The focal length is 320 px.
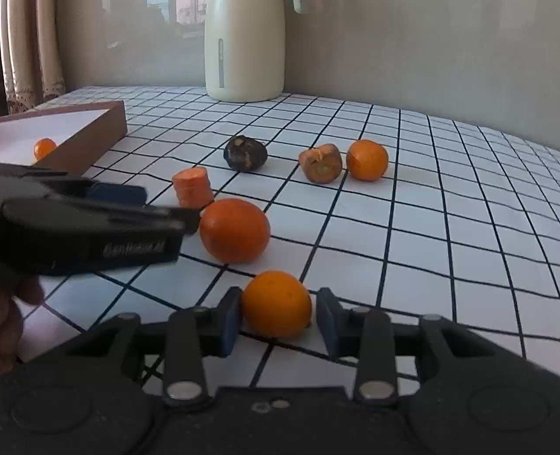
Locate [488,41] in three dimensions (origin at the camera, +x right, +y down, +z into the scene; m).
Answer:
(0.341, -0.301, 0.386)

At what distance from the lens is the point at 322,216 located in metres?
0.244

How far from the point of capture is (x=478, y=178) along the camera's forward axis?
0.307m

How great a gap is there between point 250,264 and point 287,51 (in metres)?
0.461

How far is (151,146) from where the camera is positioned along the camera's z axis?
1.149 ft

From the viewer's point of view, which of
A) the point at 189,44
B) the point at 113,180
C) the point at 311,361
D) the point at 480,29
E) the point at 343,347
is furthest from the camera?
the point at 189,44

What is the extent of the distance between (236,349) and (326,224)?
0.389ft

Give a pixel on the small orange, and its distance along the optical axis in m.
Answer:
(276, 303), 0.129 m

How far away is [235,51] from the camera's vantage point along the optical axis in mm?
434

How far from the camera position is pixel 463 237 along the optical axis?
0.224 metres

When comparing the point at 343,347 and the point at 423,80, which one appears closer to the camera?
the point at 343,347

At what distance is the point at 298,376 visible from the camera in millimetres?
139

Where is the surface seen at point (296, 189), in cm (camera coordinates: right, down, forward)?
(1.4, -3.2, 27.5)

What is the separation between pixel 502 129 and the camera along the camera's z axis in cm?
45.8

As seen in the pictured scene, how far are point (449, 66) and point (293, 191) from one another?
1.289 ft

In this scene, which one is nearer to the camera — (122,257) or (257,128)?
(122,257)

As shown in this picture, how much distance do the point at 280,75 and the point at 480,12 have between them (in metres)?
0.359

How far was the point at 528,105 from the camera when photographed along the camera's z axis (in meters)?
0.413
